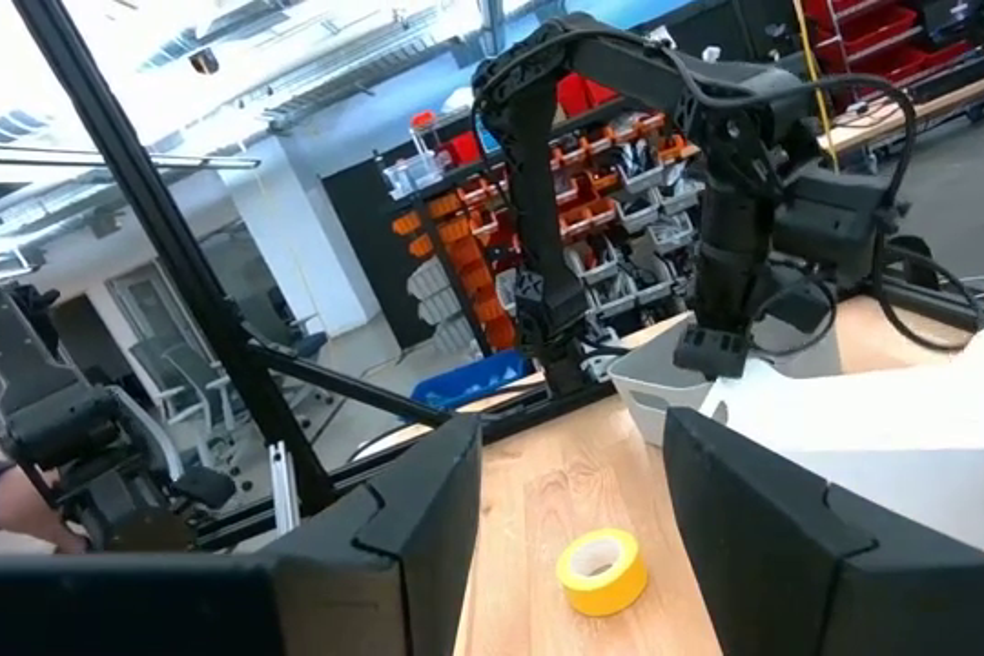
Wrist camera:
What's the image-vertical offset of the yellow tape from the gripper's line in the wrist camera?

down 26.0 cm

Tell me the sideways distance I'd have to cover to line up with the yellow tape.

right 5.2 cm

